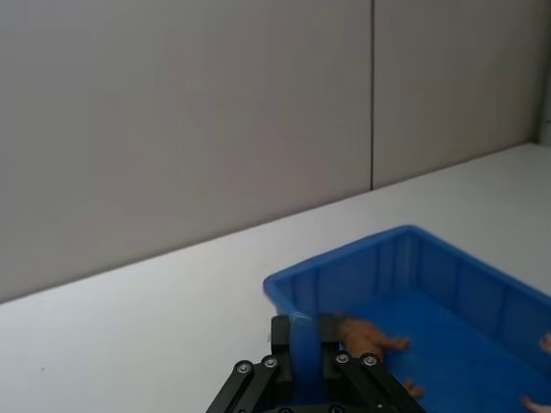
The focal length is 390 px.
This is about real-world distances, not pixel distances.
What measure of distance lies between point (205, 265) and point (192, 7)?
30.7 cm

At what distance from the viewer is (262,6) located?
473 millimetres

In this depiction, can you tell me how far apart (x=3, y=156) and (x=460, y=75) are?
2.225 ft

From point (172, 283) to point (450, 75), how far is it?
0.55 metres

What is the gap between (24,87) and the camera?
1.302 ft

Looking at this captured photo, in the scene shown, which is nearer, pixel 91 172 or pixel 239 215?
pixel 91 172

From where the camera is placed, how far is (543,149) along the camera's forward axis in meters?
0.76

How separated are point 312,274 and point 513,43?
0.63 meters

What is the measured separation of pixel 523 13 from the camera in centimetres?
66.4

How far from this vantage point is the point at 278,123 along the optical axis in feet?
1.77

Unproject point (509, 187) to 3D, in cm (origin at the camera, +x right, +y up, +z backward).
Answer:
(38.3, 3.1, -62.5)

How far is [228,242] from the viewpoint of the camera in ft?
1.75

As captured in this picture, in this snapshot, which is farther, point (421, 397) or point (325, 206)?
point (325, 206)

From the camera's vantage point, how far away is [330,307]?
1.219 feet

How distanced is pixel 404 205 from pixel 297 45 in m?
0.28

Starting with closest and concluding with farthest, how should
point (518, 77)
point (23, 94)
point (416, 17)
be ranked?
1. point (23, 94)
2. point (416, 17)
3. point (518, 77)

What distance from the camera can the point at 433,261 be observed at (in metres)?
0.37

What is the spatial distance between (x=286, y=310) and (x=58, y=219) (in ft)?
1.03

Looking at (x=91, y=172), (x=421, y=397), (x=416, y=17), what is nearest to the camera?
(x=421, y=397)

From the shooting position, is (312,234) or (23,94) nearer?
(23,94)

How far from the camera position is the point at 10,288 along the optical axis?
1.500 feet

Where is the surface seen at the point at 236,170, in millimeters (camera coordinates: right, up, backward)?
(-54, 50, -536)

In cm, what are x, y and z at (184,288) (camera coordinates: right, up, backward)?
(-10.3, -9.3, -44.5)
